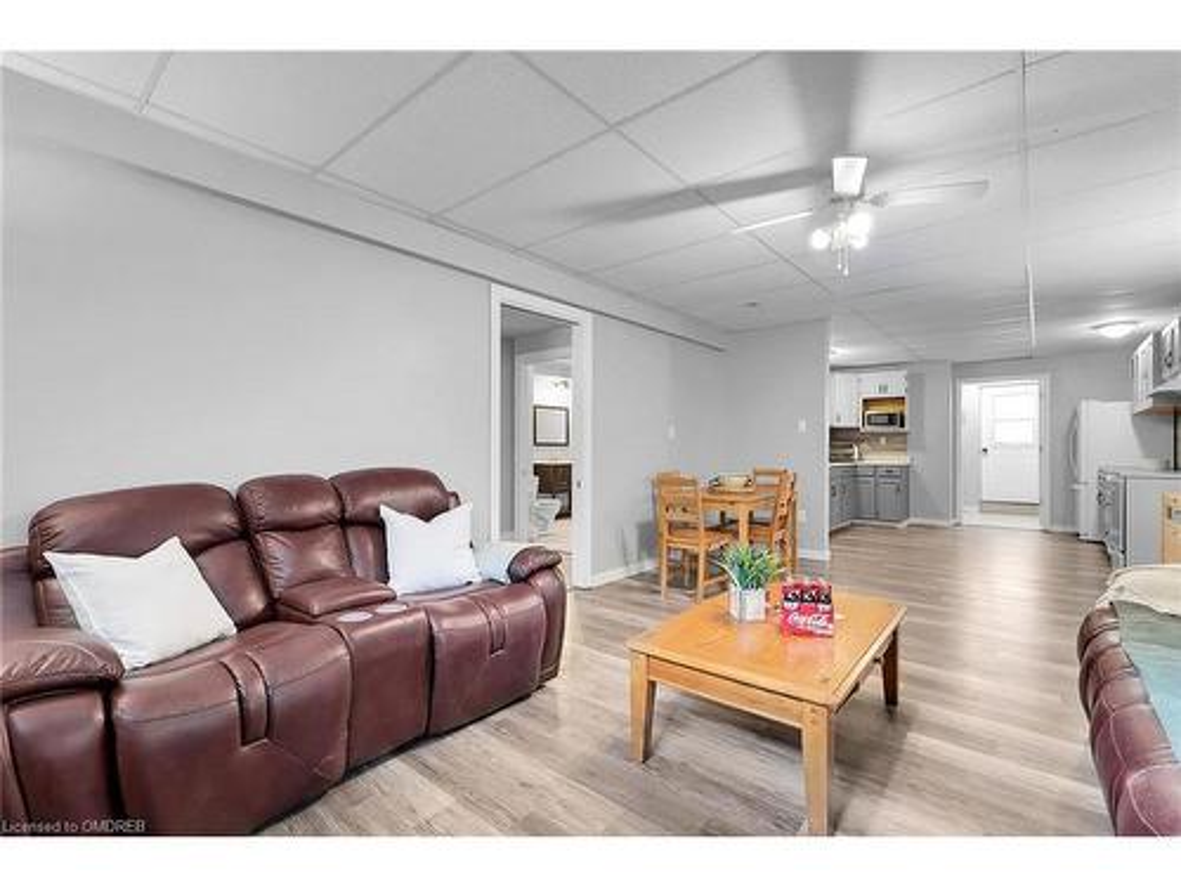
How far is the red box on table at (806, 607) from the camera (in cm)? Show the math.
Edges: (806, 578), (806, 636)
Actual size ≈ 21.4 cm
Size in the image = 636 - 578 = 58 px
Focal length ≈ 550 px
Distance from the camera = focal length · actual size / size in the image = 550 · 21.4 / 58 = 202.9 cm
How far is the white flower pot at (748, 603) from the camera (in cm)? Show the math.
Edges: (729, 603), (767, 603)
Actual size ≈ 15.1 cm
Size in the image = 767 - 729 = 38 px
Distance from the camera = focal length · actual size / size in the image = 550 · 15.1 / 38 = 218.6 cm
